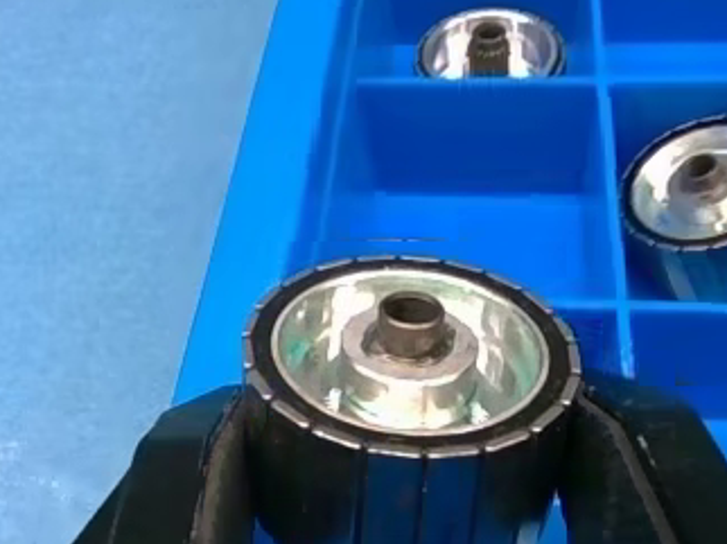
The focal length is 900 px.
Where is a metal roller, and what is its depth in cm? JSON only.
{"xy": [412, 384], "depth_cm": 9.3}
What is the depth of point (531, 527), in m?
0.095
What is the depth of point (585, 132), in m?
0.180
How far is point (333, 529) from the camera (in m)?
0.093
